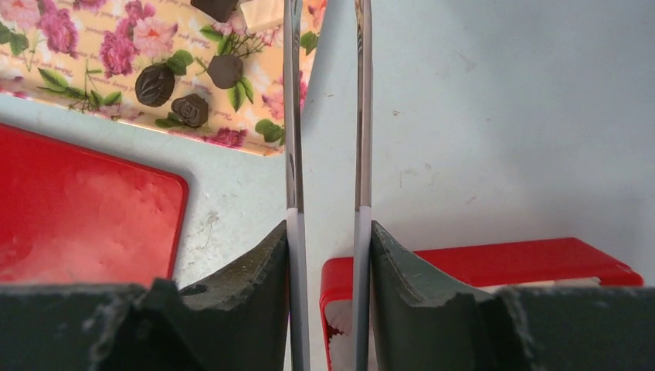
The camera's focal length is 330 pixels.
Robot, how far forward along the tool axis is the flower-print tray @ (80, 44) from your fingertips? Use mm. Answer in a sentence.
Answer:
The flower-print tray @ (80, 44) lies ahead of the gripper tips, along the gripper axis, by 177 millimetres.
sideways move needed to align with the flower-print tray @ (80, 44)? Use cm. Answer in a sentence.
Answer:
Seen from the wrist camera, the flower-print tray @ (80, 44) is offset from the fingertips by 20.2 centimetres left.
